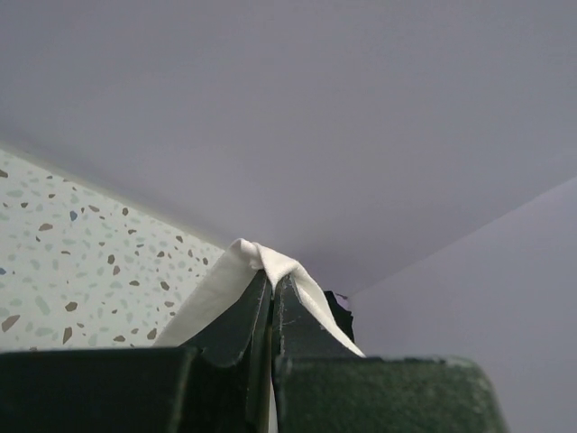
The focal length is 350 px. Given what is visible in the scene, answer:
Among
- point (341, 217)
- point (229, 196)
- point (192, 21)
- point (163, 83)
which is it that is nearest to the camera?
point (192, 21)

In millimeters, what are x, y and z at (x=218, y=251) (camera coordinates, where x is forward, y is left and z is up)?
(854, 184, -77)

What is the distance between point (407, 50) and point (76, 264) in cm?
65.4

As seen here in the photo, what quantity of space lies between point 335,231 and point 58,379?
89.0cm

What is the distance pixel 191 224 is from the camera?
82.3 cm

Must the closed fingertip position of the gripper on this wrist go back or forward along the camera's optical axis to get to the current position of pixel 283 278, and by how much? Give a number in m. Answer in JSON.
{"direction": "back", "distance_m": 0.018}

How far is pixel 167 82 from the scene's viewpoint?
569 millimetres

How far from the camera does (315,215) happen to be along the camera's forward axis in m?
0.85

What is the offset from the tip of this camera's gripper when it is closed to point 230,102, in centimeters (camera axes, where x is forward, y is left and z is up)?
(45.8, 10.3, 22.7)

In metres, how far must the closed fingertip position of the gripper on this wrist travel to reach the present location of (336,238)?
0.80

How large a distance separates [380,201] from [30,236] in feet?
2.28

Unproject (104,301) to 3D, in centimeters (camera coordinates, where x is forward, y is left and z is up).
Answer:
(58.9, 32.2, -13.9)

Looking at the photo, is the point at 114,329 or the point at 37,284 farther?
the point at 114,329

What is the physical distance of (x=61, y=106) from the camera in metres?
0.58

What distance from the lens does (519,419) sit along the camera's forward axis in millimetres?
742

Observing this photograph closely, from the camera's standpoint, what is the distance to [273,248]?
94.1 cm

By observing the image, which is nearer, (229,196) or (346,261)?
(229,196)

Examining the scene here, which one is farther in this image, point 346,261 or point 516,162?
point 346,261

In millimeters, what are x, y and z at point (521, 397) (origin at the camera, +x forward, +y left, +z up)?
(754, -493, -386)

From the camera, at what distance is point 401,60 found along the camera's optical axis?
0.58 metres

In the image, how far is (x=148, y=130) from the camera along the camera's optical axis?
0.63 meters

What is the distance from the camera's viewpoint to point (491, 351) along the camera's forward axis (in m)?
0.83

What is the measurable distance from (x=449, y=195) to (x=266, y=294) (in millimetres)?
836

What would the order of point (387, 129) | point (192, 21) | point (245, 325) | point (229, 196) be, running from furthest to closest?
point (229, 196)
point (387, 129)
point (192, 21)
point (245, 325)

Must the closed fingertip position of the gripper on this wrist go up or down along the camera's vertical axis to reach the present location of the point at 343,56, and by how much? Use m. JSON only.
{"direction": "up", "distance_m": 0.287}

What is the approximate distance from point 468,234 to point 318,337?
3.356 feet

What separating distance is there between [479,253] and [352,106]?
58.9cm
